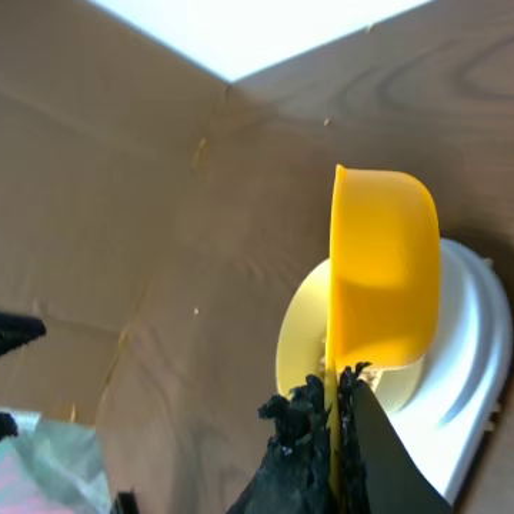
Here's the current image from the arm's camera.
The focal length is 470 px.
> relative to the camera, is the scoop at <386, 254> farther or closer than the pale yellow bowl at <303, 330>?
1. closer 2. farther
1
> which way must the scoop at <386, 254> travel sideways to end up centred in the photo?
1. left 2. right
1
> Is the pale yellow bowl at <303, 330> to the left or right of the scoop at <386, 254> in the image?
1. left 2. right
1
